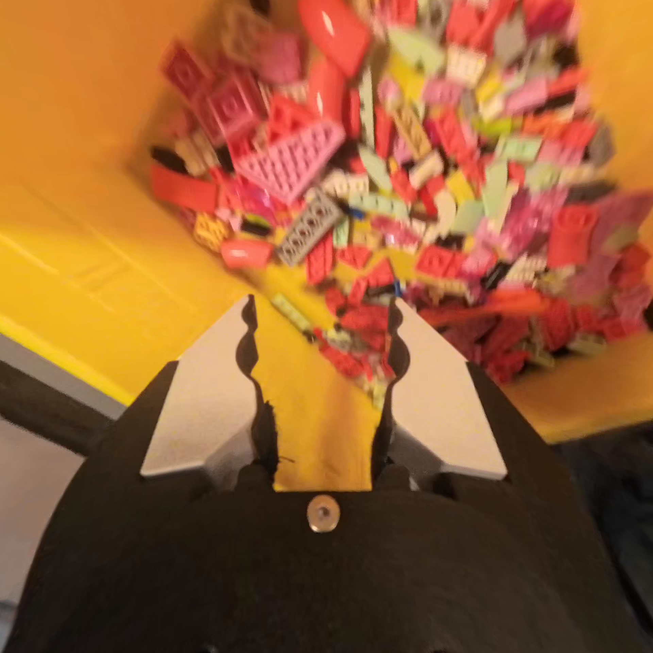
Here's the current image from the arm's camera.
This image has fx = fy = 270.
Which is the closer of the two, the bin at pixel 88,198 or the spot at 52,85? the spot at 52,85
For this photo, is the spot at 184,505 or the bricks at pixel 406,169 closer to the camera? the spot at 184,505
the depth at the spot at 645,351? about 15.5 cm
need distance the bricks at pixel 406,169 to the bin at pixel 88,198 about 15.0 cm
